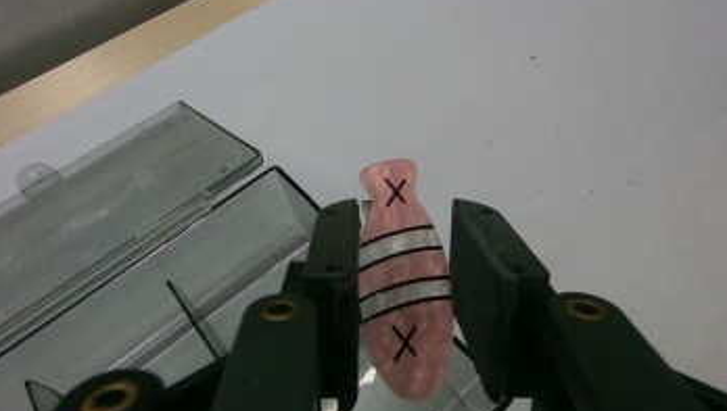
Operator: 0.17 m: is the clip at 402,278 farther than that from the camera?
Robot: no
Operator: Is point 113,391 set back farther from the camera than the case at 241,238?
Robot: no
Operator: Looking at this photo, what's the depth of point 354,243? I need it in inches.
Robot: That's 3.5 in.
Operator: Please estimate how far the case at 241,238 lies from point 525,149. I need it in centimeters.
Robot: About 15.0 cm.
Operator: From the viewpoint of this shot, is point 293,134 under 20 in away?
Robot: yes
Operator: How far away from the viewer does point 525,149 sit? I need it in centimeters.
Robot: Its depth is about 23.6 cm.
